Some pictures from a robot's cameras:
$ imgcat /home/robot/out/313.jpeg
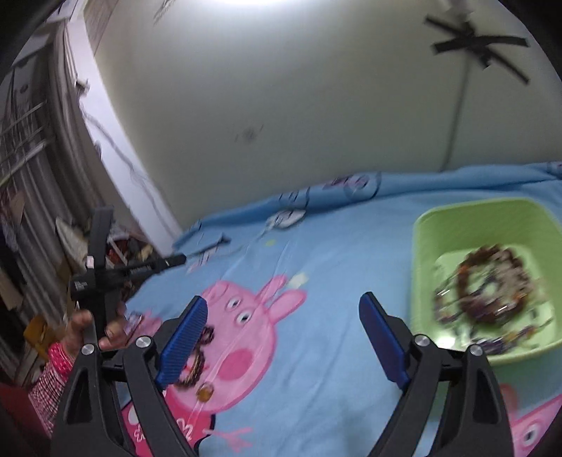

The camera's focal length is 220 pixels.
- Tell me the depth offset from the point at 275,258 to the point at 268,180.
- The gap is 12.8 cm.
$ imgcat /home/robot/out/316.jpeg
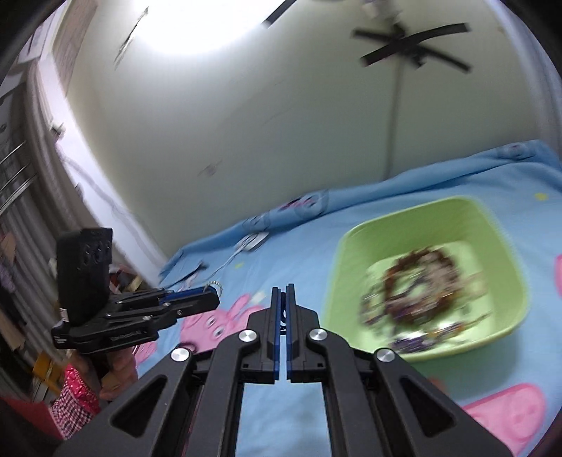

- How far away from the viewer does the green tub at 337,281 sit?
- Roughly 20.6 cm from the viewpoint.
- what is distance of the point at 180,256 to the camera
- That's 76.9 cm.
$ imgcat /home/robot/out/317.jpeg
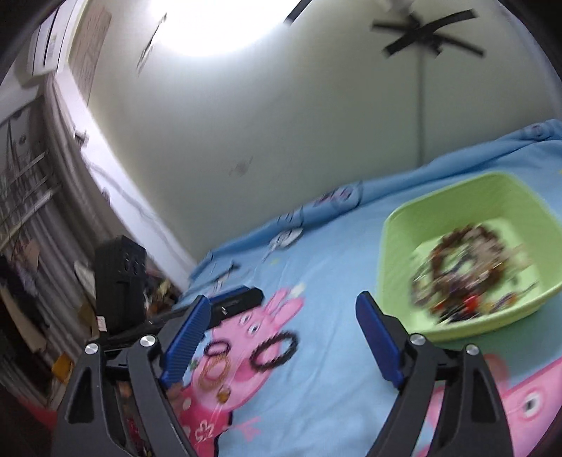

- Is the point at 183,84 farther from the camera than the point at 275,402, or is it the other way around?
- The point at 183,84 lies farther out.
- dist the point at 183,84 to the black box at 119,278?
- Close to 52.3 cm.
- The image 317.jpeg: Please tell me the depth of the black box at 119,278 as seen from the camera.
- It's roughly 13.4 cm from the lens.
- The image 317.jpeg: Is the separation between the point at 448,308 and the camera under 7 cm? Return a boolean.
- False
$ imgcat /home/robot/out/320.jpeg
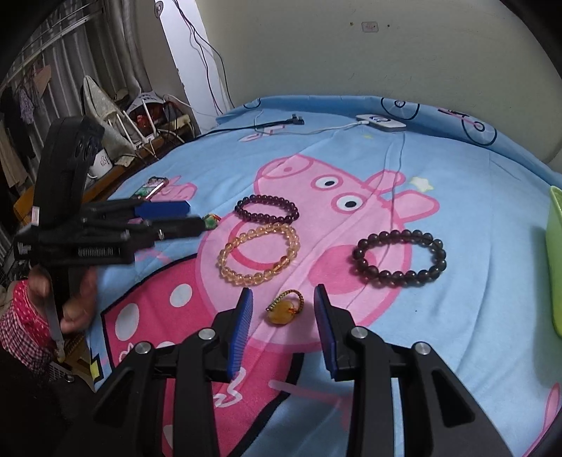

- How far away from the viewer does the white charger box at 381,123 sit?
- 31.1 cm.
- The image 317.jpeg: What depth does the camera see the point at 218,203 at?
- 62.8 cm or so.
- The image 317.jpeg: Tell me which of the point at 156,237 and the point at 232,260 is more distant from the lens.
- The point at 156,237, by depth.
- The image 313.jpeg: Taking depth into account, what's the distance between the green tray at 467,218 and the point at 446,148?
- About 17.7 cm, straight-line.
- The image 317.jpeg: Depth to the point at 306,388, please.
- I'd estimate 17.5 cm.
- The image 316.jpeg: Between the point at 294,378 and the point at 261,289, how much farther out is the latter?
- The point at 261,289 is 28.8 cm farther back.
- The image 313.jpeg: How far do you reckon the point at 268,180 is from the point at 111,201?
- The distance is about 82.7 cm.
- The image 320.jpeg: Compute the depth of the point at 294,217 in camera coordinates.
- Estimated at 19.5 cm.
